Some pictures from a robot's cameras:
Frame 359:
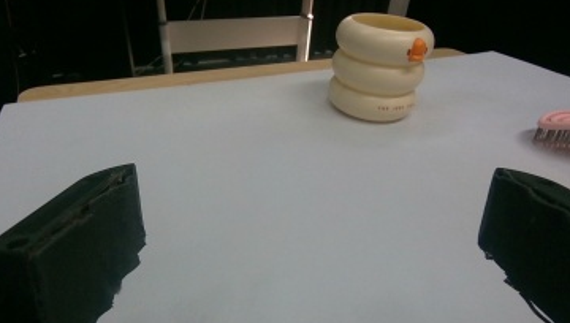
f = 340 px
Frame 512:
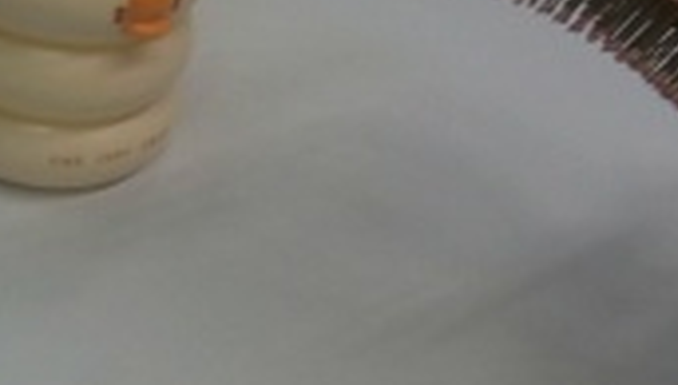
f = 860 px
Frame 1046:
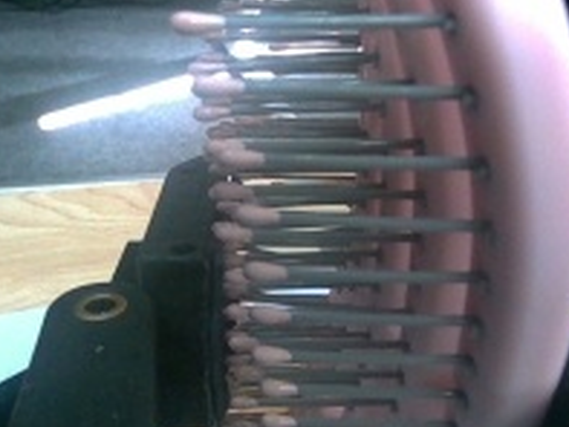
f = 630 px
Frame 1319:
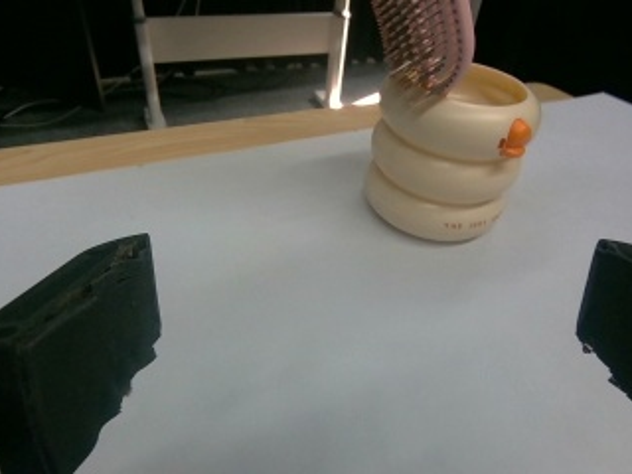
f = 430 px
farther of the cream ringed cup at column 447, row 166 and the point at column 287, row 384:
the cream ringed cup at column 447, row 166
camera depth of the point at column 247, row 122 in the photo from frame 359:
370 mm
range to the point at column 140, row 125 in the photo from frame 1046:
1429 mm
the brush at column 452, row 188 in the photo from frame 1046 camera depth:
64 mm
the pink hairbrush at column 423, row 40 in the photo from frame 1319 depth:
218 mm
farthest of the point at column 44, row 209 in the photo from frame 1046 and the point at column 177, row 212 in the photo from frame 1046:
the point at column 44, row 209 in the photo from frame 1046
